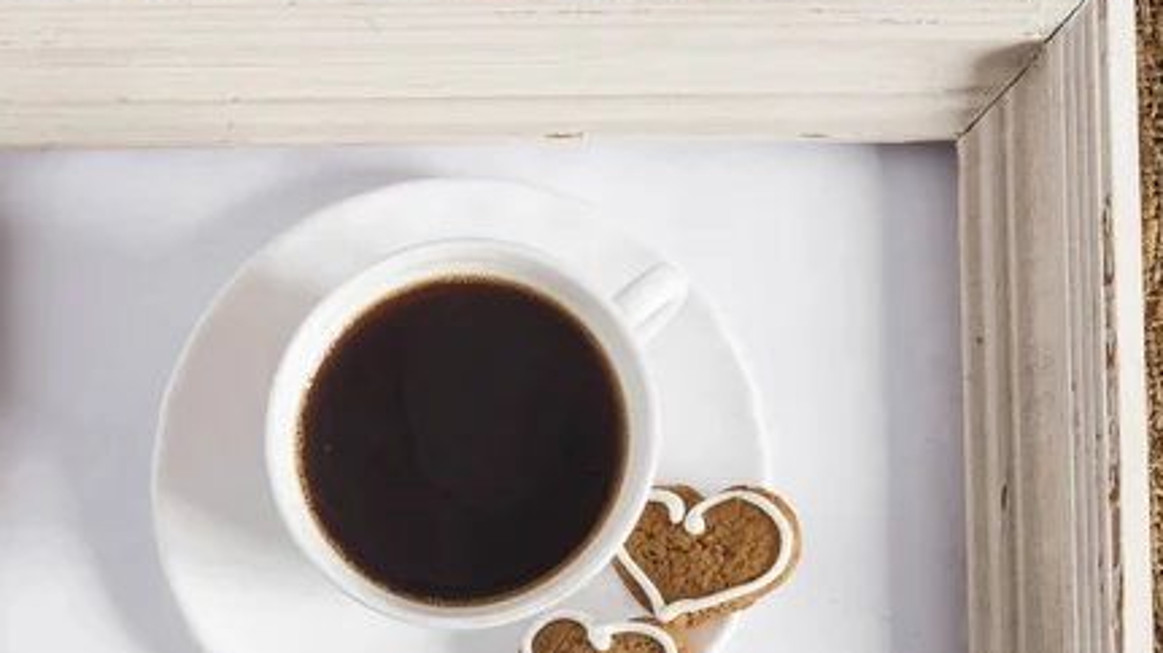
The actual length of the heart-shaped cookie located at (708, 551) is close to 4cm.
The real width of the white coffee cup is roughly 9cm.
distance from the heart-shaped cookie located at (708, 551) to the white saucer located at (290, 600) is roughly 10cm
